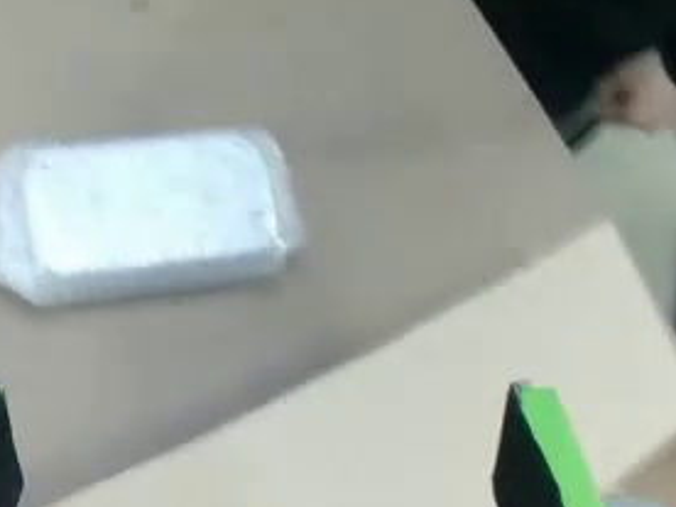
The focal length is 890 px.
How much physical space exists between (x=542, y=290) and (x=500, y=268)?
0.438 ft

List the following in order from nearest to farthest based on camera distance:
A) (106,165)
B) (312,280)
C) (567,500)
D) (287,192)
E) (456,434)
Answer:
(567,500) < (456,434) < (106,165) < (287,192) < (312,280)

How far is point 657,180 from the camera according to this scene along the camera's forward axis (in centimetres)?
186.4

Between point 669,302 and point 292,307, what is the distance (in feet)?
4.667

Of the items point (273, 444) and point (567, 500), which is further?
point (273, 444)

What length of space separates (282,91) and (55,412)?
25.3cm

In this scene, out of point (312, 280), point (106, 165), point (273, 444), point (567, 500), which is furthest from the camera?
point (312, 280)

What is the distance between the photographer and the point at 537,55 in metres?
0.807

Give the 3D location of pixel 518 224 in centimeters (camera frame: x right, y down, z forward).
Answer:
(12.3, -1.8, 60.0)

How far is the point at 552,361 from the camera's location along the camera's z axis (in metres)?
0.444

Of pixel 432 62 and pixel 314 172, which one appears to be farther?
pixel 432 62

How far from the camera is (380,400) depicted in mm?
406

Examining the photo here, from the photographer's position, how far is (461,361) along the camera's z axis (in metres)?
0.425

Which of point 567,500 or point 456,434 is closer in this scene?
point 567,500

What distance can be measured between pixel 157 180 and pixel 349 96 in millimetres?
171

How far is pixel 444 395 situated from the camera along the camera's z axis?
0.418m

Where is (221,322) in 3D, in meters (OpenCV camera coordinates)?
(-0.067, 0.040, 0.515)

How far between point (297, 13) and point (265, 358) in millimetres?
243

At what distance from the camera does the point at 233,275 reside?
1.653 ft

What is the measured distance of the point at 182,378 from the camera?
0.496 m

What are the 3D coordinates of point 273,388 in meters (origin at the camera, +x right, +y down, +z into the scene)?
(-0.036, 0.078, 0.511)

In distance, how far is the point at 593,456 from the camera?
1.442ft

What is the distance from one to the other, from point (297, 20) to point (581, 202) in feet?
0.784
